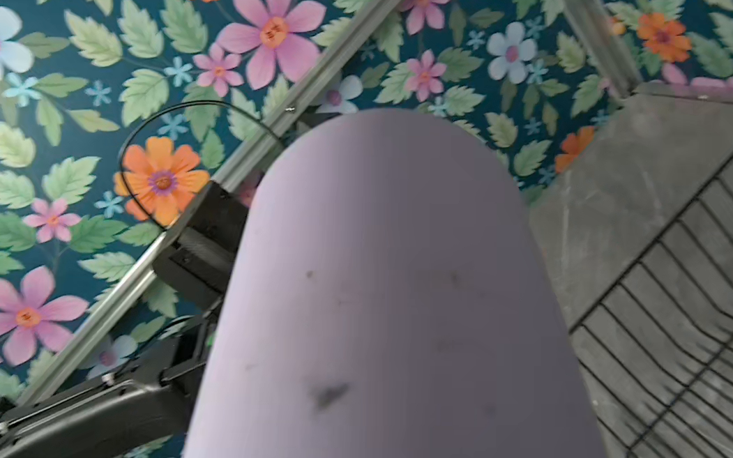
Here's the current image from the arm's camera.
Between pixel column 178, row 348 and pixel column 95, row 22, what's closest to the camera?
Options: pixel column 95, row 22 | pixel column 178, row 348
pixel column 178, row 348
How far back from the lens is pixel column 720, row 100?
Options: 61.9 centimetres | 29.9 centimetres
61.9 centimetres
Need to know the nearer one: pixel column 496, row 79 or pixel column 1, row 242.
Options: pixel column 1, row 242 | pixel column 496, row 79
pixel column 1, row 242
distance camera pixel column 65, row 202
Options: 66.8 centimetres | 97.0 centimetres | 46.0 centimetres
66.8 centimetres
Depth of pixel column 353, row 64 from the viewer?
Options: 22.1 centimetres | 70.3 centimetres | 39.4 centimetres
70.3 centimetres
